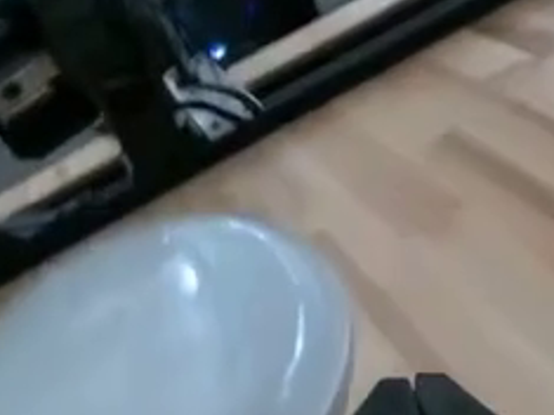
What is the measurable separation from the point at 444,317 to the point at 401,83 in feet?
0.919

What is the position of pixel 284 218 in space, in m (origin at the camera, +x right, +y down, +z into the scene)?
(0.006, 0.008, 0.515)

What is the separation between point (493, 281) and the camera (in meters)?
0.380

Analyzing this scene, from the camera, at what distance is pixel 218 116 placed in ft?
2.104

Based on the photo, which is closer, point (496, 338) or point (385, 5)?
point (496, 338)

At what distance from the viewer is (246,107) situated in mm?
637

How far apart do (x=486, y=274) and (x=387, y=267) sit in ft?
0.197

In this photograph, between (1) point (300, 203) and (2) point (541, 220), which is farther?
(1) point (300, 203)

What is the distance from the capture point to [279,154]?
59.4cm

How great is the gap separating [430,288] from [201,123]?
0.302 metres

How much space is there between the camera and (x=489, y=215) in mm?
426

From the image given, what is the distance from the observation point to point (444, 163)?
1.605 feet

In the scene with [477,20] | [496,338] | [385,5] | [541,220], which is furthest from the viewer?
[385,5]

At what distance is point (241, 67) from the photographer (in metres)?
0.759

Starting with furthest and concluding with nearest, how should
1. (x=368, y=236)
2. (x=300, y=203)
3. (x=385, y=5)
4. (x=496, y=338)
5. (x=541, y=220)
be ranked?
(x=385, y=5), (x=300, y=203), (x=368, y=236), (x=541, y=220), (x=496, y=338)

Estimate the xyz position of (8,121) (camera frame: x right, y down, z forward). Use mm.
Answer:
(-83, -26, 253)

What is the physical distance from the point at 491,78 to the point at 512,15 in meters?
0.106

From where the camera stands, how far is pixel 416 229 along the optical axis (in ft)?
1.456

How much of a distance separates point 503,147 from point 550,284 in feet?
0.454

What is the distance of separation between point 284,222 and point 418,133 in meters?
0.115

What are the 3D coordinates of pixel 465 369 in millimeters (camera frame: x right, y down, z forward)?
(86, 73, 339)

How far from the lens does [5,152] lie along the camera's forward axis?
0.259 meters
